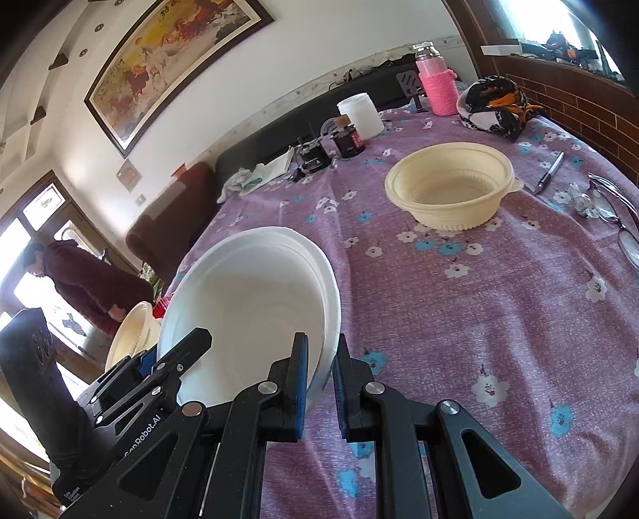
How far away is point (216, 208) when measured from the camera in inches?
70.31

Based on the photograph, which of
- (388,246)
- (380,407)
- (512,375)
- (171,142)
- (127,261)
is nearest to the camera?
(380,407)

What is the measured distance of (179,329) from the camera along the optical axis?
0.577 ft

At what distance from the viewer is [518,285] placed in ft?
0.485

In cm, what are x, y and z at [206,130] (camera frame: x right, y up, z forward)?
(-92.0, 121.7, 164.4)

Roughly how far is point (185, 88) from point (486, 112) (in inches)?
83.80

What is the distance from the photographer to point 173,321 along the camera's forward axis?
17.4 cm

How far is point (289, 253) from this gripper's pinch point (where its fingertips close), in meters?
0.066

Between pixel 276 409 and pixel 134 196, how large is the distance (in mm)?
3039

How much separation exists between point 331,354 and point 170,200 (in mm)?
1737

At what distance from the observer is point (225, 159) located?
5.446 feet

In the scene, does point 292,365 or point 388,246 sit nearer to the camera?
point 292,365

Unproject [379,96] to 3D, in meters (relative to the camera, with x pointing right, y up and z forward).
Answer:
(0.398, 1.121, 1.197)

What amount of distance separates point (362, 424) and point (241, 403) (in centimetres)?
3.9

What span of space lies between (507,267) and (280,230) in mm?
189

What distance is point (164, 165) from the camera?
6.099 feet

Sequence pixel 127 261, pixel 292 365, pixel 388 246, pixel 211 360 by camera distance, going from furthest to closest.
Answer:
pixel 127 261
pixel 388 246
pixel 211 360
pixel 292 365

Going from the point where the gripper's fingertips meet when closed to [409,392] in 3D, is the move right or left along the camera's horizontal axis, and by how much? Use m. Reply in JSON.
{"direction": "right", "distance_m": 0.064}

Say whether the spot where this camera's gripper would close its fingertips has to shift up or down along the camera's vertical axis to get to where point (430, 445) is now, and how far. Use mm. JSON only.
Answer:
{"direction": "down", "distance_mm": 18}

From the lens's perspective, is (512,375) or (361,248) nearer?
(512,375)

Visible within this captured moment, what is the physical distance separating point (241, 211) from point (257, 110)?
1.450m

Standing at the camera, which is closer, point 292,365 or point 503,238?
point 292,365

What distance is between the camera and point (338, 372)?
8.9 centimetres

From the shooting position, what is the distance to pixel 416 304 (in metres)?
0.194

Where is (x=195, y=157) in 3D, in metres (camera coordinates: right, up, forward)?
(-1.083, 1.064, 1.818)

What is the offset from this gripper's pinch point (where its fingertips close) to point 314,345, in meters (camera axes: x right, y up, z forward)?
(-0.002, -0.008, 0.023)

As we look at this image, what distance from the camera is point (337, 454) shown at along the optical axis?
0.448 feet
